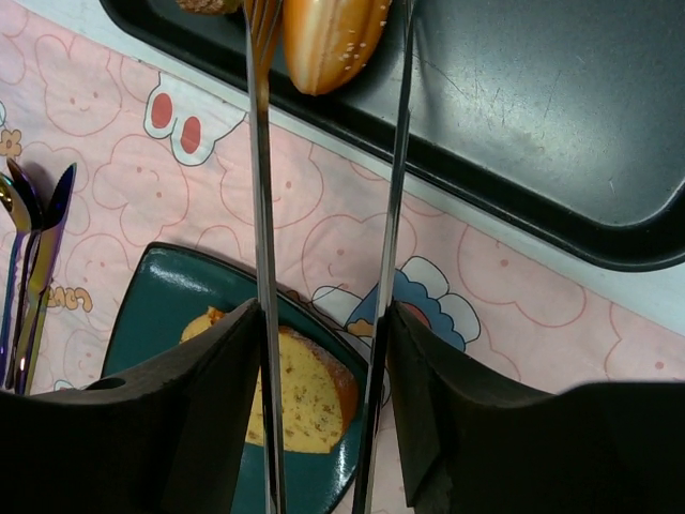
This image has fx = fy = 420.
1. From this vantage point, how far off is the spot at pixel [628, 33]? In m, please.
About 0.182 m.
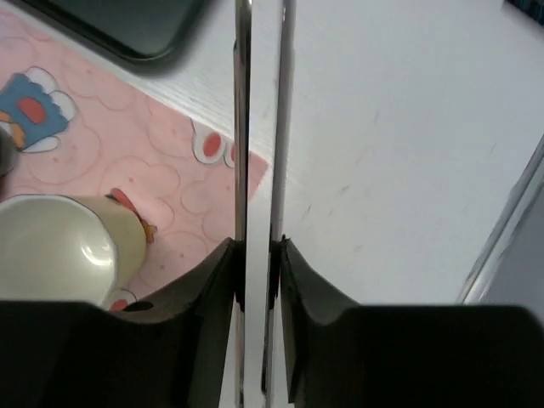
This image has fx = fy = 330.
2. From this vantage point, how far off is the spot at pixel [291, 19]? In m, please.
About 0.316 m.
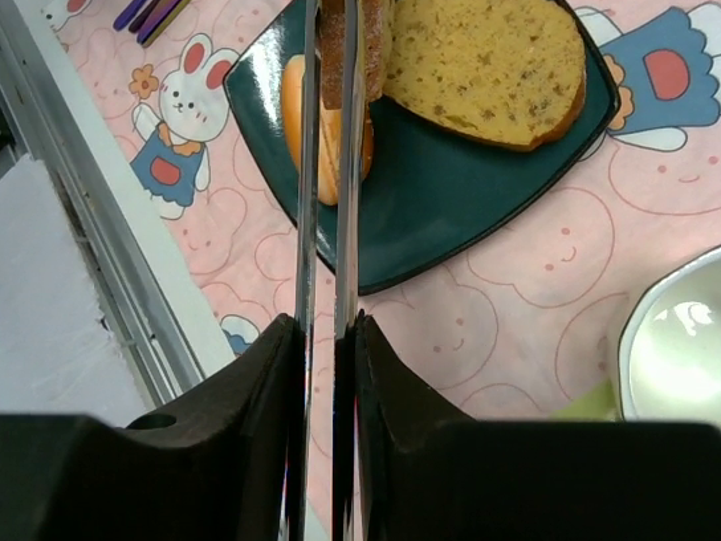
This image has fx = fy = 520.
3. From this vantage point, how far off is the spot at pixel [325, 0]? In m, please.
About 0.158 m.
